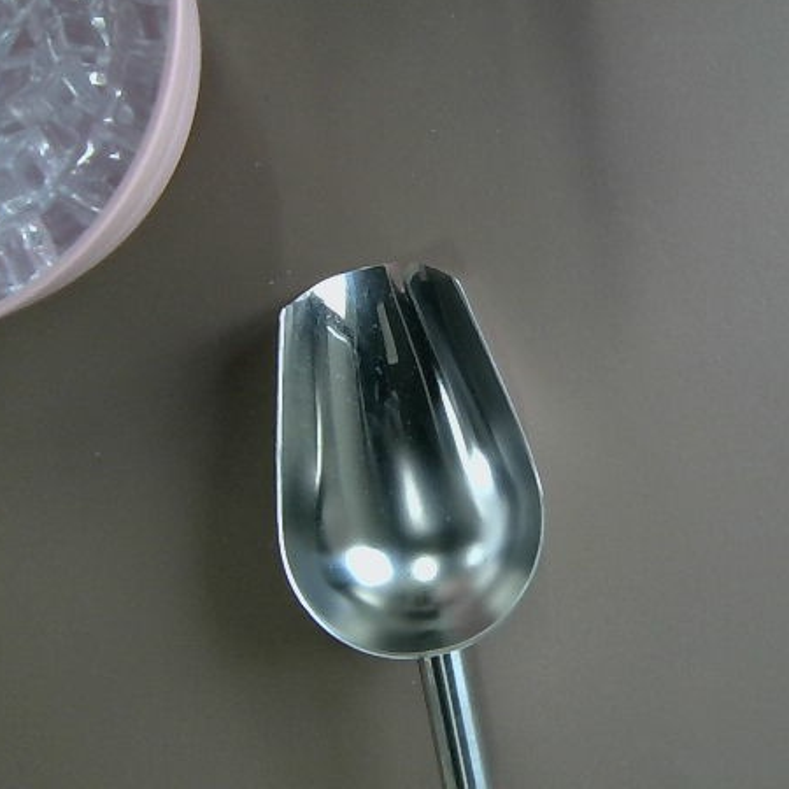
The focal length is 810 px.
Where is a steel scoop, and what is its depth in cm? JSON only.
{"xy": [407, 477], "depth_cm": 31.5}
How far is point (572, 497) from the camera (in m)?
0.344
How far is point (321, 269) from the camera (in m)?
0.332
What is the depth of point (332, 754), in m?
0.346
